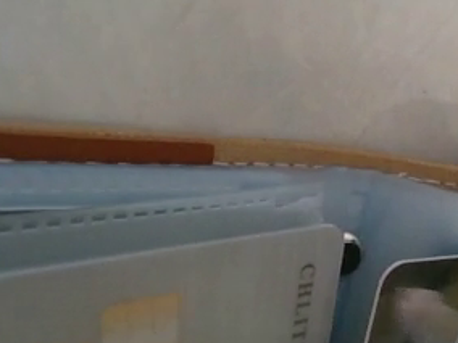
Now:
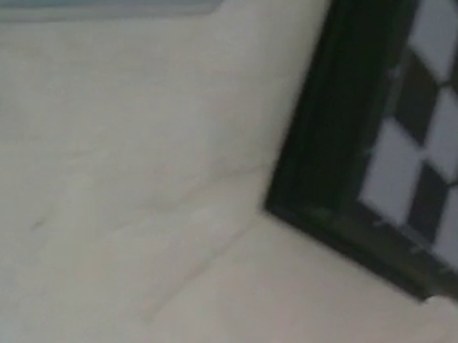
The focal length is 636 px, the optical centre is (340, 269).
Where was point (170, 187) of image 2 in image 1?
out of view
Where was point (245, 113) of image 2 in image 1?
out of view
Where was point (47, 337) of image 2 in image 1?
out of view
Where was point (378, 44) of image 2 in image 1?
out of view
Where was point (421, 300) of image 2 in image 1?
out of view
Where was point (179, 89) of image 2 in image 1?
out of view
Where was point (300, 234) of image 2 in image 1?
out of view
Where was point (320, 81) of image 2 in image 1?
out of view
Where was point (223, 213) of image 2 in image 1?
out of view
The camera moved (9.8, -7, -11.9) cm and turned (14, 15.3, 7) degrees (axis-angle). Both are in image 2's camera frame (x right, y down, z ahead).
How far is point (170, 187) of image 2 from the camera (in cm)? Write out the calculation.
Same point in image 1: out of view, so can't triangulate
Depth by eye ~ 25.0 cm
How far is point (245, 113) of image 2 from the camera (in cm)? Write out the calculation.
Same point in image 1: out of view, so can't triangulate
Depth by eye ~ 27.6 cm
